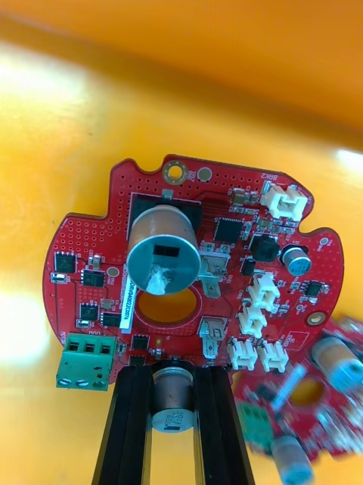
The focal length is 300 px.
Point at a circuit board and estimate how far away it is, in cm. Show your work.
Position in the image: (85, 278)
Edges: (43, 275), (342, 254)
Apparent span = sqrt((342 - 43)^2 + (275 - 254)^2) = 300 px
True span ≈ 10.2 cm
Distance from the camera = focal length * true span / apparent span = 300 * 10.2 / 300 = 10.2 cm
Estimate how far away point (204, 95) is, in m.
0.093
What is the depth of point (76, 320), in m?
0.101
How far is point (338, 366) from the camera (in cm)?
12.4
